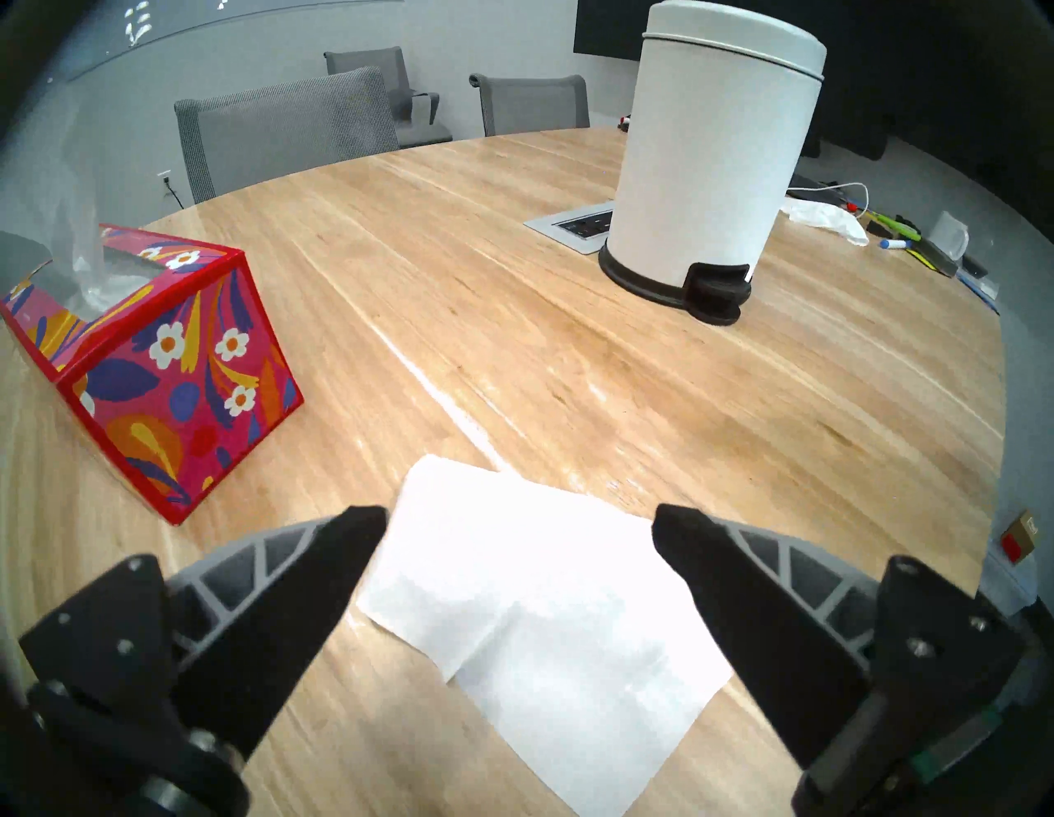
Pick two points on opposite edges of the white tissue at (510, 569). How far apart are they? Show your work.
True size ≈ 20.1 cm
Edge pixels: (408, 473), (684, 734)
Size in pixels = √((684 - 408)² + (734 - 473)²) = 380 px
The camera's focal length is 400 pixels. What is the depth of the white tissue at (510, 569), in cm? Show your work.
Distance from the camera = focal length × true size / size in pixels = 400 × 20.1 / 380 = 21.2 cm
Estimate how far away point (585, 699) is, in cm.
16.9
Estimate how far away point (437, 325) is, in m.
0.360
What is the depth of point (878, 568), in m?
0.216
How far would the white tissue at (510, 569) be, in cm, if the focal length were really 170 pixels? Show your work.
Distance from the camera = focal length × true size / size in pixels = 170 × 20.1 / 380 = 9.0 cm
